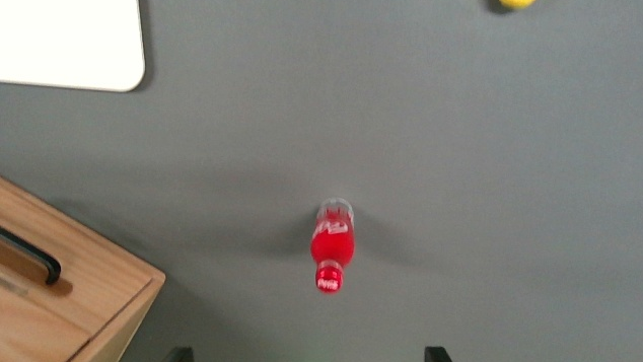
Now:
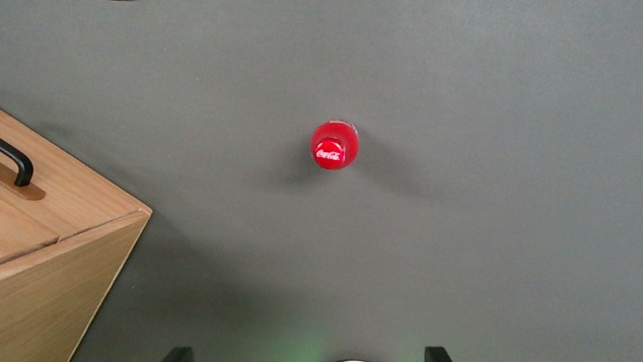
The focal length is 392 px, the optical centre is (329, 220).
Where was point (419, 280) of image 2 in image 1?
[408, 332]
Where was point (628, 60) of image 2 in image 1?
[603, 150]
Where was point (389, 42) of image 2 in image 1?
[383, 132]
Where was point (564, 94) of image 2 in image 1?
[544, 179]
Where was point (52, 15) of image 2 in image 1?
[62, 105]
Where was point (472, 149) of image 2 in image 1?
[458, 225]
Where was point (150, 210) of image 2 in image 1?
[163, 275]
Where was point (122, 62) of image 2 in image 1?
[130, 147]
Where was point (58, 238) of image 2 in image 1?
[90, 337]
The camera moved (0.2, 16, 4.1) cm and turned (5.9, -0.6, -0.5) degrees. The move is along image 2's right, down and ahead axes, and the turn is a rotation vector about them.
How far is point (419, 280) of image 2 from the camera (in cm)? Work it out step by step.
Same point in image 1: (408, 332)
Lens distortion: small
Without the rotation = (408, 332) rotated by (-5.9, 0.6, 0.5) degrees = (414, 378)
Shift in y = 378 - 280 = 98 px
Pixels from centre = 378 - 220 = 158 px
Depth = (focal length * move down - pixels from centre * move ahead) / shift = (392 * 16 - 158 * 4.1) / 98 = (6272 - 647.8) / 98 = 5624.2 / 98 = 57.4 cm
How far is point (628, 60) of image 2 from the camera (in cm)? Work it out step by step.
Same point in image 1: (603, 150)
Lens distortion: small
Without the rotation = (603, 150) rotated by (-5.9, 0.6, 0.5) degrees = (606, 193)
Shift in y = 193 - 60 = 133 px
Pixels from centre = 193 - 220 = -27 px
Depth = (focal length * move down - pixels from centre * move ahead) / shift = (392 * 16 - (-27) * 4.1) / 133 = (6272 - (-110.7)) / 133 = 6382.7 / 133 = 48.0 cm
